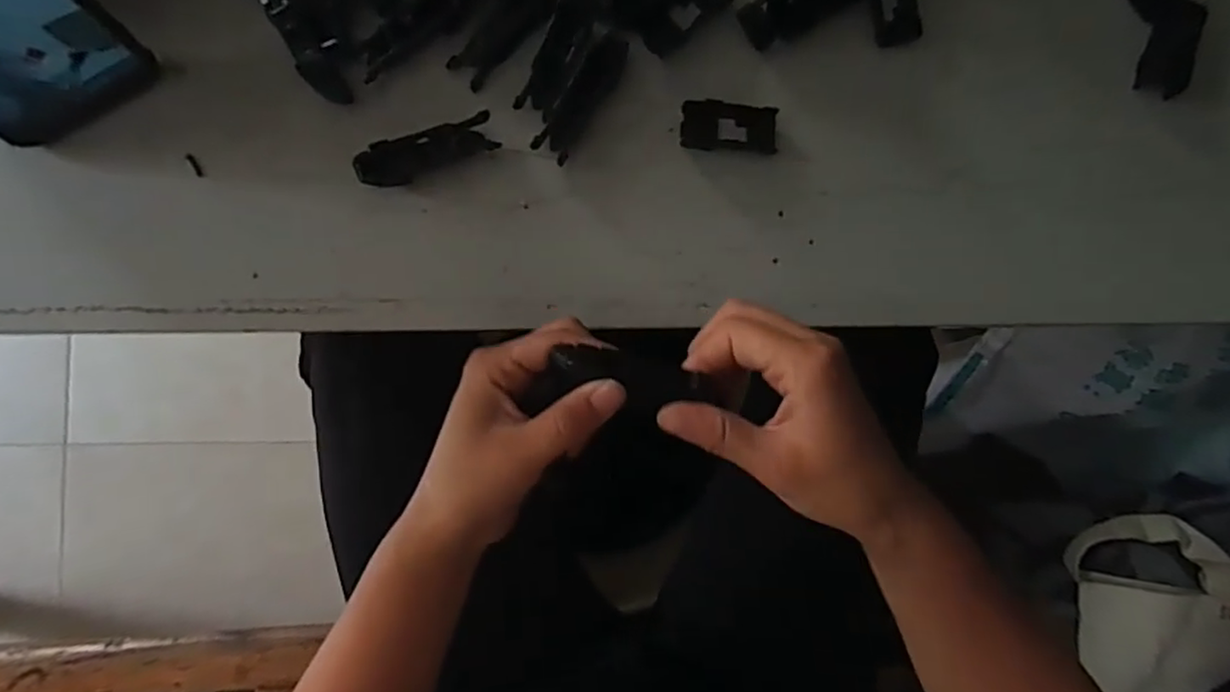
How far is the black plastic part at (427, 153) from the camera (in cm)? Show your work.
Edge pixels: (360, 182), (498, 141)
Actual size ~ 7.5 cm
Size in the image = sqrt((498 - 360)**2 + (182 - 141)**2) = 144 px
Focal length ~ 650 px
Distance from the camera = focal length * actual size / size in the image = 650 * 7.5 / 144 = 33.9 cm
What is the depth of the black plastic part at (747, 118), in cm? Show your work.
Edge pixels: (680, 123), (775, 129)
Actual size ~ 5.2 cm
Size in the image = sqrt((775 - 680)**2 + (129 - 123)**2) = 95 px
Distance from the camera = focal length * actual size / size in the image = 650 * 5.2 / 95 = 35.6 cm
